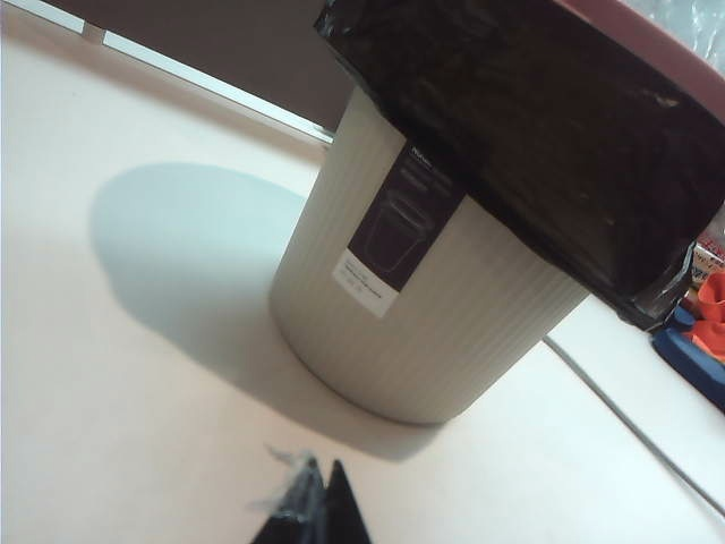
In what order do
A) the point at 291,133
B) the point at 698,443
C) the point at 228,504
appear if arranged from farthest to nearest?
the point at 291,133
the point at 698,443
the point at 228,504

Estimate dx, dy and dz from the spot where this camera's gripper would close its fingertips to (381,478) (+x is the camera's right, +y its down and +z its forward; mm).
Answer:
(15, 89, 223)

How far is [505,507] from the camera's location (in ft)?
1.16

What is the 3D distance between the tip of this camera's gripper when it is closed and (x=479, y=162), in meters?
0.18

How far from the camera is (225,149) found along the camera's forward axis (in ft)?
1.86

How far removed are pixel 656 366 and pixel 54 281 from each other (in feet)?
2.38

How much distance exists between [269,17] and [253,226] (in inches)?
12.29

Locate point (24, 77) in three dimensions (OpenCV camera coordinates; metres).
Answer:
(-0.320, -0.180, 0.474)

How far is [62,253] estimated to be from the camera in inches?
12.99

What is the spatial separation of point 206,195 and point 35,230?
160mm

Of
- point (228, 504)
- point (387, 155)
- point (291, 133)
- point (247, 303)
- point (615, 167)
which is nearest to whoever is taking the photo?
point (615, 167)

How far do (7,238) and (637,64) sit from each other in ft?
1.16

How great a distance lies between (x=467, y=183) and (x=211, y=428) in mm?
190

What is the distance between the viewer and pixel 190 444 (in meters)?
0.27

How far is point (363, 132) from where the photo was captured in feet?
0.98

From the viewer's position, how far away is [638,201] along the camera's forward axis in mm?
234

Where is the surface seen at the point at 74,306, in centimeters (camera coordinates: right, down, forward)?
(-17.4, 1.9, 30.2)

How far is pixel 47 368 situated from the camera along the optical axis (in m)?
0.26

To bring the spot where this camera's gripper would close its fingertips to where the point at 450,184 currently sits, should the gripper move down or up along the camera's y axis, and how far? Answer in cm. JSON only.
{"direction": "up", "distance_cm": 8.3}

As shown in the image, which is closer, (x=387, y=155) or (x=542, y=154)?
(x=542, y=154)

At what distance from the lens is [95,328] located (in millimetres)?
297

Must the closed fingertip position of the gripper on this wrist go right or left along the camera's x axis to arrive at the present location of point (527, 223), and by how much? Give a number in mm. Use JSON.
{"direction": "right", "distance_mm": 83}

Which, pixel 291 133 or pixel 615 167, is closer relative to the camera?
pixel 615 167

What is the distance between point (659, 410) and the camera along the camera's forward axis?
61.0 centimetres

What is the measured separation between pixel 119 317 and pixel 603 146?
280 mm

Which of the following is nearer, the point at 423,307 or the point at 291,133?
the point at 423,307

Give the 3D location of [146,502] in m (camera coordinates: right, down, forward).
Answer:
(-0.103, 0.105, 0.237)
